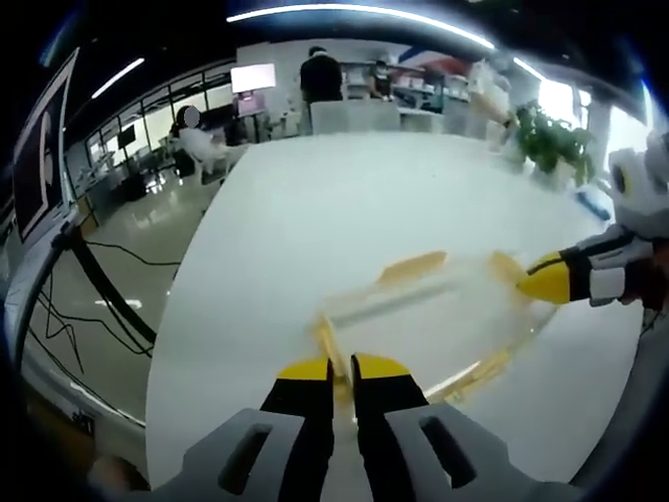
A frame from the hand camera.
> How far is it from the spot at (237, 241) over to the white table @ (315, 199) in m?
0.155
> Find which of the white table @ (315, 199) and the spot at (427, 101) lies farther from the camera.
spot at (427, 101)
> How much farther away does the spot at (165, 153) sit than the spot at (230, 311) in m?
2.855
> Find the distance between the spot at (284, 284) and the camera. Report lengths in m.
0.234
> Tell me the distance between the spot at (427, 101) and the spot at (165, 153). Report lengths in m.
5.234
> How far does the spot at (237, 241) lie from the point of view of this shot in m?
0.301
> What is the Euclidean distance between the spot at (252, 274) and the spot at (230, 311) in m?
0.055
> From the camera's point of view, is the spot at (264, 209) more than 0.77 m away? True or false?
false
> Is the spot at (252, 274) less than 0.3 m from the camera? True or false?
true
